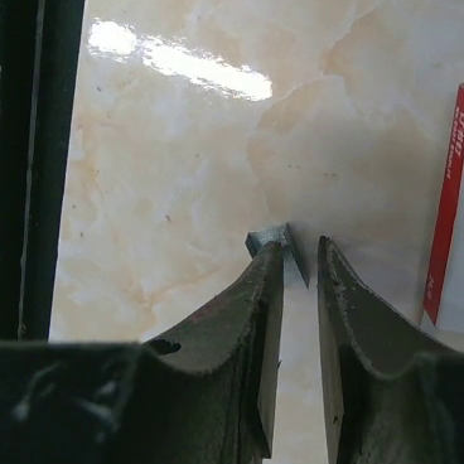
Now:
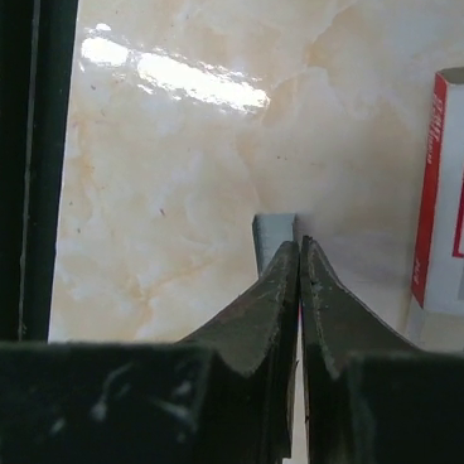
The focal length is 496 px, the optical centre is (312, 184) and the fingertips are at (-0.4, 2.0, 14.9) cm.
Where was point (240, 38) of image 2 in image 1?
[254, 42]
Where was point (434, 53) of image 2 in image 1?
[457, 63]
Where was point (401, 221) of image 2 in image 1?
[416, 236]
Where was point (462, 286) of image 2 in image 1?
out of view
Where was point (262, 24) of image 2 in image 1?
[278, 28]
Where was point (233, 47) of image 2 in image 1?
[247, 51]
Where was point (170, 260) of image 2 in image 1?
[175, 267]
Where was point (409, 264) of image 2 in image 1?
[422, 280]
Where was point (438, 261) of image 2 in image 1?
[453, 279]
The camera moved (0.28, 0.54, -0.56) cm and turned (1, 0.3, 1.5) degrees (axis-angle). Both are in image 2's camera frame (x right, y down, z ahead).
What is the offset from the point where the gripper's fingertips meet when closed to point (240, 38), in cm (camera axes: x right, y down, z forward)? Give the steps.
In image 1: (254, 42)
Lens distortion: small
Without the rotation = (254, 42) rotated by (-1, -0.3, -1.5) degrees = (248, 53)
Disparity in y = 53 - 38 = 15 px
Pixels from centre = 53 - 184 = -131 px
Depth = (focal length * move down - pixels from centre * move ahead) / disparity = (496 * 0.54 - (-131) * (-0.56)) / 15 = (267.84 - 73.36) / 15 = 194.48 / 15 = 13.0 cm
Right of the camera = (x - centre x) * depth / focal length = (240 - 312) * 13.0 / 496 = -1.9 cm
Down from the camera = (y - centre y) * depth / focal length = (38 - 184) * 13.0 / 496 = -3.8 cm
Offset = (right, down, depth) - fingertips = (-1.9, -3.8, 13.0) - (-0.4, 2.0, 14.9) = (-1.5, -5.8, -1.9) cm
Would the fingertips close on that exact spot? no
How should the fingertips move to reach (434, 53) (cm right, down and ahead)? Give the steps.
In image 1: (457, 63)
Lens distortion: small
Without the rotation = (457, 63) rotated by (-1, -0.3, -1.5) degrees = (451, 69)
Disparity in x = 451 - 434 = 17 px
Pixels from centre = 451 - 312 = 139 px
Depth = (focal length * move right - pixels from centre * move ahead) / disparity = (496 * 0.28 - 139 * (-0.56)) / 17 = (138.88 - (-77.84)) / 17 = 216.72 / 17 = 12.7 cm
Right of the camera = (x - centre x) * depth / focal length = (434 - 312) * 12.7 / 496 = 3.1 cm
Down from the camera = (y - centre y) * depth / focal length = (53 - 184) * 12.7 / 496 = -3.4 cm
Offset = (right, down, depth) - fingertips = (3.1, -3.4, 12.7) - (-0.4, 2.0, 14.9) = (3.5, -5.4, -2.2) cm
Would the fingertips close on that exact spot? no
